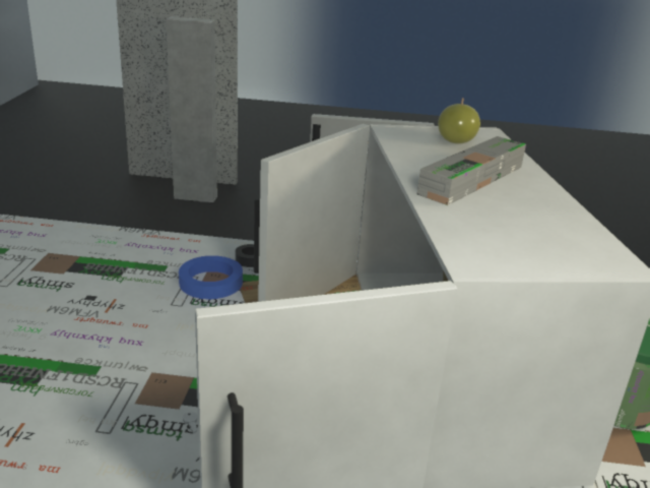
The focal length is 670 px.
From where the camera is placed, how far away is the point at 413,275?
3.986 feet

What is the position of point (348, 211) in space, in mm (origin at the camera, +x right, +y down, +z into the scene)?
(40, -54, 1123)

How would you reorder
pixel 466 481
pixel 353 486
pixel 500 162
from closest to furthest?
pixel 353 486
pixel 466 481
pixel 500 162

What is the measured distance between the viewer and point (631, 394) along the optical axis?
0.862 metres

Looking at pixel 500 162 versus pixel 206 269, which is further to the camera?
pixel 206 269

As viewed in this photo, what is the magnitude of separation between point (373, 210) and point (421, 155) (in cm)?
20.5

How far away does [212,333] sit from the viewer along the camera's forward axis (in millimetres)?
581

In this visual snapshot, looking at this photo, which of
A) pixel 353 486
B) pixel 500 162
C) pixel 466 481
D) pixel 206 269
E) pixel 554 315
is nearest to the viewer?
pixel 554 315

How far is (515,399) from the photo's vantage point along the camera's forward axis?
72.5cm

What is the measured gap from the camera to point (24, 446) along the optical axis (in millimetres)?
801

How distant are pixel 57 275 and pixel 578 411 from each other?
85.8cm

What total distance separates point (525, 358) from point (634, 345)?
4.62 inches

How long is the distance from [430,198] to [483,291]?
200mm

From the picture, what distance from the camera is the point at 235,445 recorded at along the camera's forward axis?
1.970ft

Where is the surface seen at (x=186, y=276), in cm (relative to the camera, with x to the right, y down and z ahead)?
(-23.3, 5.4, 113.0)

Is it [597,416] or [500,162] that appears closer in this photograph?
[597,416]

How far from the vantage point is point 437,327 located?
25.77 inches

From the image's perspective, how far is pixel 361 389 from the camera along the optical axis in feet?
2.172

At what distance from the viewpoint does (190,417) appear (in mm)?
857

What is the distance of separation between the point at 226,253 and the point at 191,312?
207 mm

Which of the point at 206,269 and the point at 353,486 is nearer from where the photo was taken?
the point at 353,486

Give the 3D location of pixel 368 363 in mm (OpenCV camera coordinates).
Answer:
(42, 115, 649)

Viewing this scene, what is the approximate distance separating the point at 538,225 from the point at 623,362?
0.575 ft
